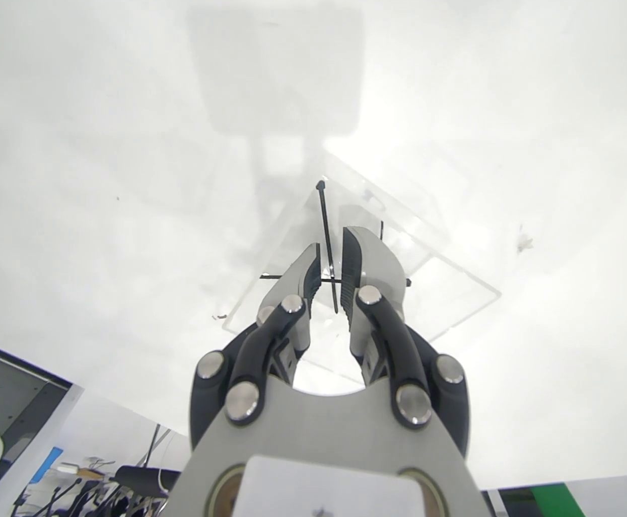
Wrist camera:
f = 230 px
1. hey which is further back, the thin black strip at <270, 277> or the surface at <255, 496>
The thin black strip at <270, 277>.
